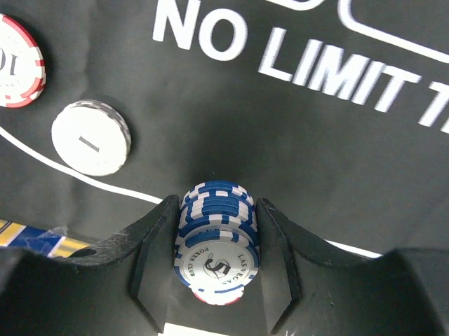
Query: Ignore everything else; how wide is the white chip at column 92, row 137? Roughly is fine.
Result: about 40 mm
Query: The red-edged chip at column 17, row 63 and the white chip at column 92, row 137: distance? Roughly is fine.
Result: about 47 mm
